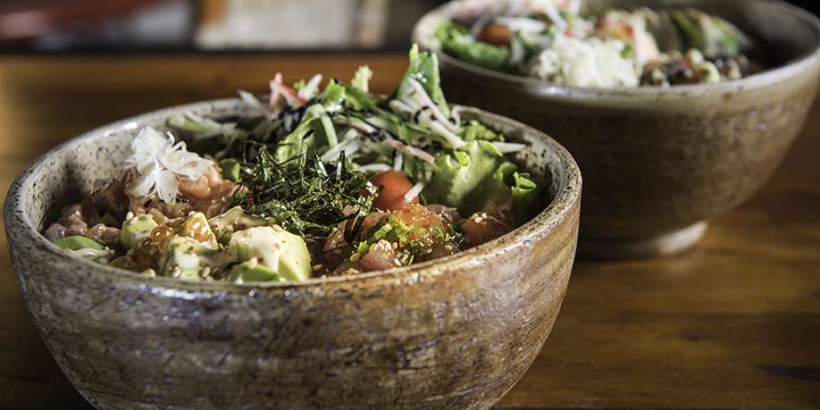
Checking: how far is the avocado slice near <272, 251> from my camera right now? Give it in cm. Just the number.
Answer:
38.8
